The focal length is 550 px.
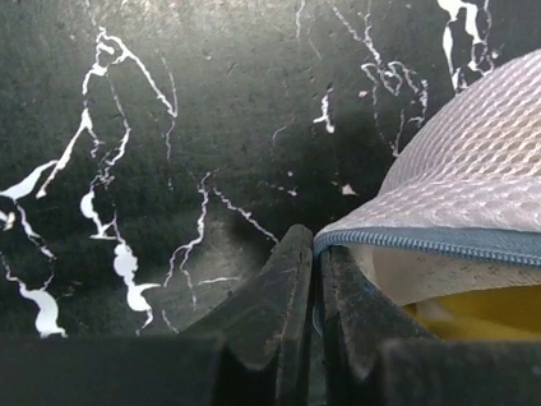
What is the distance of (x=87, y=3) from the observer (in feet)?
0.668

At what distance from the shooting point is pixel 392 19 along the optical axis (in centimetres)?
23.5

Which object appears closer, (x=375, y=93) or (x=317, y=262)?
(x=317, y=262)

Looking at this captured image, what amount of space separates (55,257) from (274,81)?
109 mm

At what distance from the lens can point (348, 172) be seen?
0.242 m

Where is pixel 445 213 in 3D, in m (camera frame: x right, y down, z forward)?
(0.036, 0.002, 0.108)

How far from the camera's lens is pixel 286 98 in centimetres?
22.9

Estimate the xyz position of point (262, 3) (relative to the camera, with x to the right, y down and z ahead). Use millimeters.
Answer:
(-3, -80, 219)

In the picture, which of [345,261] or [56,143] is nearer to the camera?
[345,261]

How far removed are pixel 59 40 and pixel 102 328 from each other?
11.1 centimetres

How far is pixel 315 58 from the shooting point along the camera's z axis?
0.751 ft

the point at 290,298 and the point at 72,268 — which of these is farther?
the point at 72,268

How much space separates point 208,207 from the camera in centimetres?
22.9

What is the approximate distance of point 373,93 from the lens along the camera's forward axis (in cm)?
23.9

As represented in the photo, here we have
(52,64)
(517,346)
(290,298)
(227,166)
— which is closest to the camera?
(517,346)

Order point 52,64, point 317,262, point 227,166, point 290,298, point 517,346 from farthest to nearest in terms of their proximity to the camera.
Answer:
point 227,166 → point 52,64 → point 317,262 → point 290,298 → point 517,346

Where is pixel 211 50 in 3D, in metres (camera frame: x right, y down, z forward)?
(-0.023, -0.060, 0.218)

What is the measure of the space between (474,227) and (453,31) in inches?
6.67

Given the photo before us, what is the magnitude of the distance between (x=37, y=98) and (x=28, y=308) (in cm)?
7.8

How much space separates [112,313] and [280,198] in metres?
0.081

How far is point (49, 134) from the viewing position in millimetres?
209

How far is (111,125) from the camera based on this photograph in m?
0.214

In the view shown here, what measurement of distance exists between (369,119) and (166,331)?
0.407 ft
